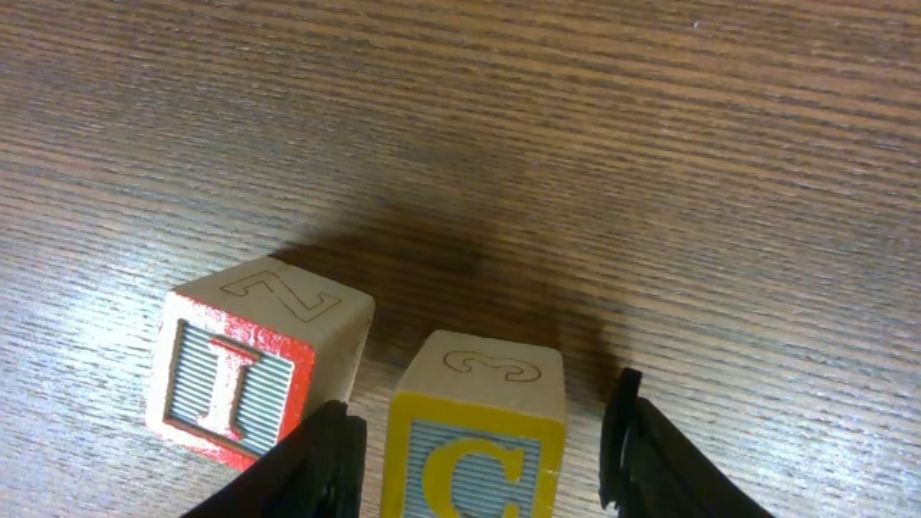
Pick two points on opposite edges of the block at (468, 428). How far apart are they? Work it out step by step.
Physical size ≈ 2.9 cm
Endpoints: (389, 422), (564, 436)
Size in pixels = √((564 − 389)² + (436 − 422)²) = 176 px
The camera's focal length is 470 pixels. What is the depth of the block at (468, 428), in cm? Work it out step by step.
Distance = focal length × physical size / size in pixels = 470 × 2.9 / 176 = 7.7 cm
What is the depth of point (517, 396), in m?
0.080
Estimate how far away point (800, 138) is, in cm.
8.6
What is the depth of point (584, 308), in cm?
9.9
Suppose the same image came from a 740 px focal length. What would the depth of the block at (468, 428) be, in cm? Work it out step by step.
Distance = focal length × physical size / size in pixels = 740 × 2.9 / 176 = 12.2 cm
